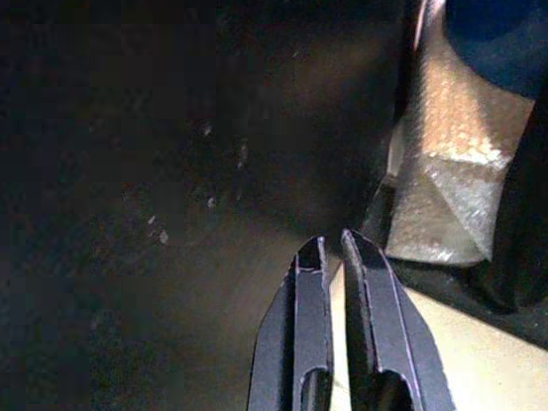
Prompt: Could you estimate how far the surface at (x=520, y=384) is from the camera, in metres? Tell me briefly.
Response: Approximately 0.514 meters.

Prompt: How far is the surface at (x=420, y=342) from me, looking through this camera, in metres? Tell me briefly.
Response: 0.071 meters or so.

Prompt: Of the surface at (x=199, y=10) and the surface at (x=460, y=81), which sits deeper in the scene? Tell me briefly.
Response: The surface at (x=460, y=81), by depth.

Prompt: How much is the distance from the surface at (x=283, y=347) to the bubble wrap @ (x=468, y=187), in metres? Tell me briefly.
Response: Close to 0.382 meters.

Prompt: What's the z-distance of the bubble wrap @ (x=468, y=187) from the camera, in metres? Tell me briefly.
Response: 0.401 meters, roughly.

